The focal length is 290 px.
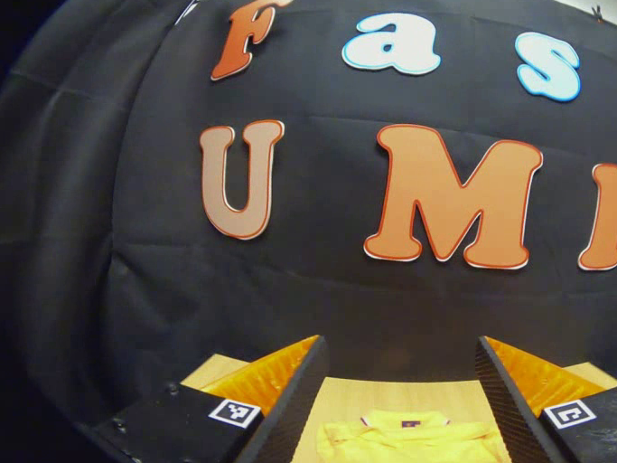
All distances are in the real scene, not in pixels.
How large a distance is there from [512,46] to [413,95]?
0.287 m

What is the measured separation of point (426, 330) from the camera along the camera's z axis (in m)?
0.603

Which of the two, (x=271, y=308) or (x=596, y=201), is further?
(x=271, y=308)

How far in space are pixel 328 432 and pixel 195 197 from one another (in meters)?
0.700

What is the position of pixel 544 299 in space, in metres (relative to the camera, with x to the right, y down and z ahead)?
(0.505, 0.188, 0.466)

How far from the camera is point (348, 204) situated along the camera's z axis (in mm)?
608

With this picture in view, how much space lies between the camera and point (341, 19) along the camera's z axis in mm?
563

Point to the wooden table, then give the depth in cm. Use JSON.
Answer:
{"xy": [404, 397], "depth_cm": 61.5}

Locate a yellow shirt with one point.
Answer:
(410, 457)

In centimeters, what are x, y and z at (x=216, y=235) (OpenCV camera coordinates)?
(-24.0, 1.3, 71.8)

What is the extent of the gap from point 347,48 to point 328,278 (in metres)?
0.620

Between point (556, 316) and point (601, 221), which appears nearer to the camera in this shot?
point (601, 221)

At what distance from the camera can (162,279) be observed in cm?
74.0

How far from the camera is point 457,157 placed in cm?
50.4

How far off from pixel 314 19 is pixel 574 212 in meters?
0.866

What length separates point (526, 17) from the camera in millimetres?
355

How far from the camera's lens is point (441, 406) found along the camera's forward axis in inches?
21.50

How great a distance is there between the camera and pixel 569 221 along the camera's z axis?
42.5 cm

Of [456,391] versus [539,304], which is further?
[456,391]
